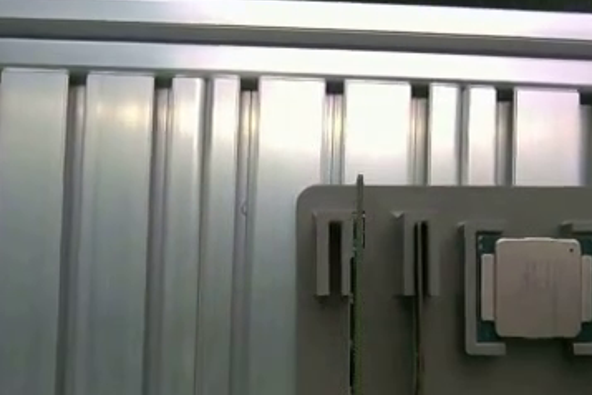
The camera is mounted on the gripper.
How far should the jaws open to grab the square silver processor? 3.9 centimetres.
